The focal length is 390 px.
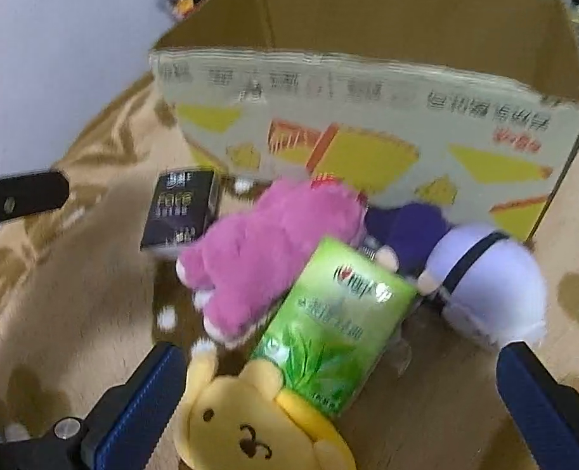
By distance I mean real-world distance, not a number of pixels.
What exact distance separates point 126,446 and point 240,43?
0.982 ft

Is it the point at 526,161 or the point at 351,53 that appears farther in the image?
the point at 351,53

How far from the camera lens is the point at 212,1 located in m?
0.247

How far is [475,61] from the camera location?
262mm

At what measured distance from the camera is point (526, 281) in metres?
0.151

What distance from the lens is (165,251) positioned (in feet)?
0.824

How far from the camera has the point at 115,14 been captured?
95.2cm

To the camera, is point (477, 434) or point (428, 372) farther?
point (428, 372)

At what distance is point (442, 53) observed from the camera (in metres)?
0.270

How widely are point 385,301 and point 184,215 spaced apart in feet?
0.485

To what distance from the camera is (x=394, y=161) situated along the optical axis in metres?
0.205

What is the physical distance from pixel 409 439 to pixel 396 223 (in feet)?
0.370

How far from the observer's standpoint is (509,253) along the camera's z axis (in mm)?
156

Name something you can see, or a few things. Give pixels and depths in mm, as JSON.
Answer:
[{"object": "green tissue pack", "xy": [337, 335], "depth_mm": 173}, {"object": "purple doll", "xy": [477, 278], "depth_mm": 157}, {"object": "yellow dog plush", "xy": [261, 455], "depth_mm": 148}, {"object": "pink plush", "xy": [274, 253], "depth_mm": 210}]

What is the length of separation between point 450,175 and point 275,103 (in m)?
0.102

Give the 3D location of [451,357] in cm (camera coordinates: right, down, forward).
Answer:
(8.5, 6.7, 19.0)

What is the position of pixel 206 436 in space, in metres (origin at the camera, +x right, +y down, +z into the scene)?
(-0.039, 0.088, 0.154)

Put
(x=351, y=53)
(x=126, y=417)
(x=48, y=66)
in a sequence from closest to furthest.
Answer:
(x=126, y=417) → (x=351, y=53) → (x=48, y=66)
